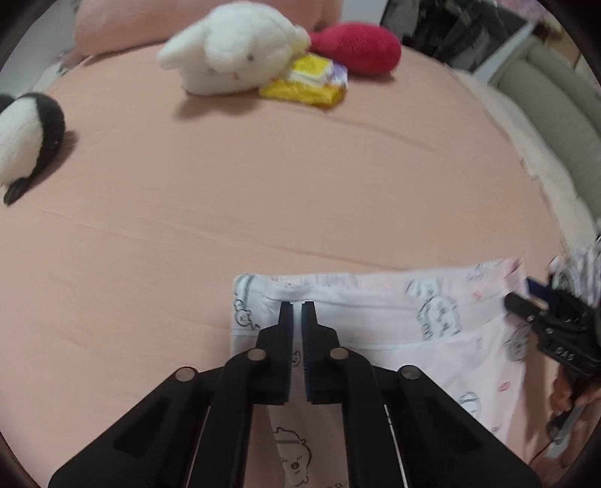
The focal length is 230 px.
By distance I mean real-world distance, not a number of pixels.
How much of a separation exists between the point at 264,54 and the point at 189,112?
112 mm

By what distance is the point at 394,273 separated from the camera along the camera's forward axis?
0.16 meters

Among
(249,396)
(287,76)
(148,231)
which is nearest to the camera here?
(249,396)

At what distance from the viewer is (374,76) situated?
0.35m

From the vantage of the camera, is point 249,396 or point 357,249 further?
point 357,249

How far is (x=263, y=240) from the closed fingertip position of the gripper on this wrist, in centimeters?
5.5

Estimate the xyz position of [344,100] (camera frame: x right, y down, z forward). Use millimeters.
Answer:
(70, -207, 271)

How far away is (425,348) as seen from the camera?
133mm

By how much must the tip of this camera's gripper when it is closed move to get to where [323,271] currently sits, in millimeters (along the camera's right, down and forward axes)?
(20, -19, 27)

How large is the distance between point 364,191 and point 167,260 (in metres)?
0.17

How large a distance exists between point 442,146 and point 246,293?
32.7cm

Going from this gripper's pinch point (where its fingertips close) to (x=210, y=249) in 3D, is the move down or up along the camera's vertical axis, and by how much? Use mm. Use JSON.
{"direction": "up", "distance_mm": 34}

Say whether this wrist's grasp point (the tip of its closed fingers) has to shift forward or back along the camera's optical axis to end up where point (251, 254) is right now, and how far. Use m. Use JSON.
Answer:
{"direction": "forward", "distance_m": 0.025}

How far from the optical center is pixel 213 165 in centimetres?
18.7

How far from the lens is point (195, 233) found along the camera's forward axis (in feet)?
0.51

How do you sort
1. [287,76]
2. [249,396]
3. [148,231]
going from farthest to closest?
[287,76] → [148,231] → [249,396]

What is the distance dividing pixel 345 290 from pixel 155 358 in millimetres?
132

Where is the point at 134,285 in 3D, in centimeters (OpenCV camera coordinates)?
(-11.2, 2.5, 13.3)

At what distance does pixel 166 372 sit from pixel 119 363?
1.51 inches

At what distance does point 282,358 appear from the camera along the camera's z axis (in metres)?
0.08

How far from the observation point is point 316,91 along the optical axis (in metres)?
0.24

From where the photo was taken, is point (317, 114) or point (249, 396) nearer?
point (249, 396)

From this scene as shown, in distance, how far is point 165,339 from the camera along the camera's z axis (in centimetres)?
12.2

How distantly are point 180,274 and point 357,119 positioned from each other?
0.860ft

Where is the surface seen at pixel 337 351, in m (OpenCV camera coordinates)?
(0.016, 0.038, 0.080)

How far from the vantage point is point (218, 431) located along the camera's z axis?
4.4 centimetres

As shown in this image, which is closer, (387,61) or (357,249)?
(357,249)
